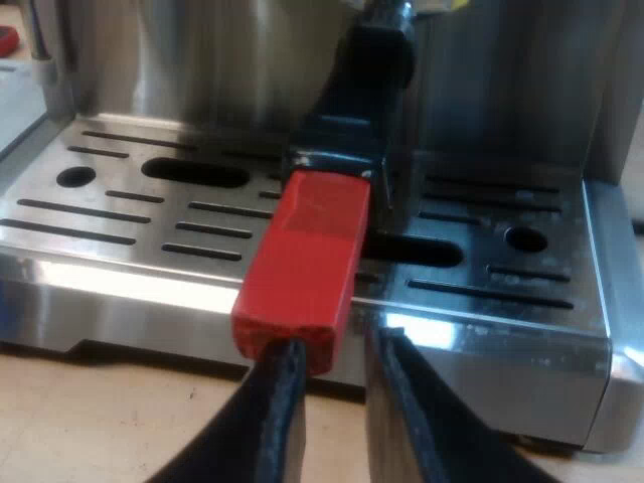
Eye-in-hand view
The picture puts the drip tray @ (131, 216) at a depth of 288 millimeters.
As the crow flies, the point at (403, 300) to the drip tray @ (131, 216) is 134 millimeters.
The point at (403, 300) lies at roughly 249 millimeters from the camera.
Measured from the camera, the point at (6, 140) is 343 millimeters away.
